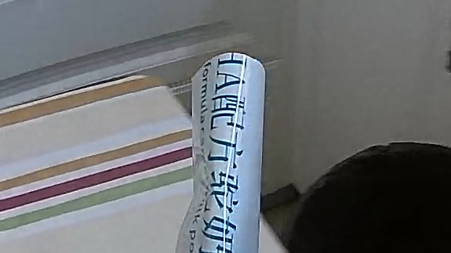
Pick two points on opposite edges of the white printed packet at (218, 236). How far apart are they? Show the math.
True size ≈ 2.0 cm
Endpoints: (179, 235), (258, 238)
Size in the image = √((258 − 179)² + (238 − 235)²) = 79 px
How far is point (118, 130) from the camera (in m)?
0.35
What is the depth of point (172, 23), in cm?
71.8
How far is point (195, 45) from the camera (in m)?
0.76
